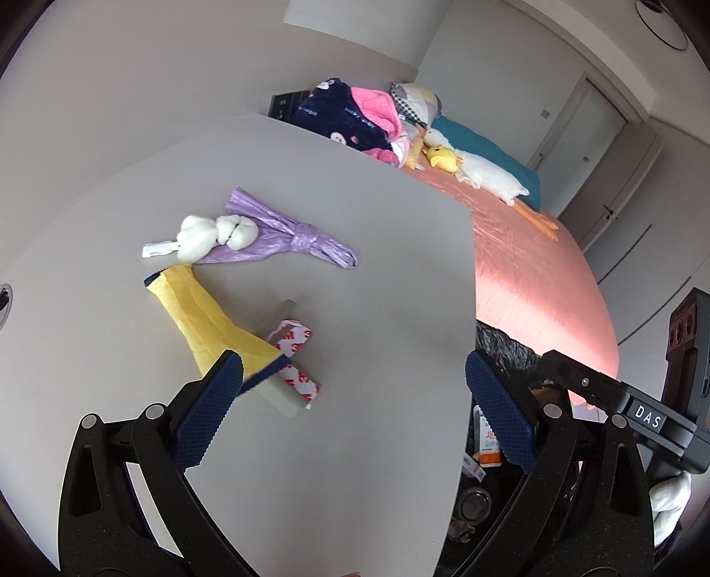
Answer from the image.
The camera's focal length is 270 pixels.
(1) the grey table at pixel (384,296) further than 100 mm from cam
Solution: Yes
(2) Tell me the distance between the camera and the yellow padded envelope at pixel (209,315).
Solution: Approximately 150 mm.
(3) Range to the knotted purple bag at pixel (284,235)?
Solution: Roughly 252 mm.
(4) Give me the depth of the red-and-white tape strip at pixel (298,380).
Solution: Close to 175 mm.
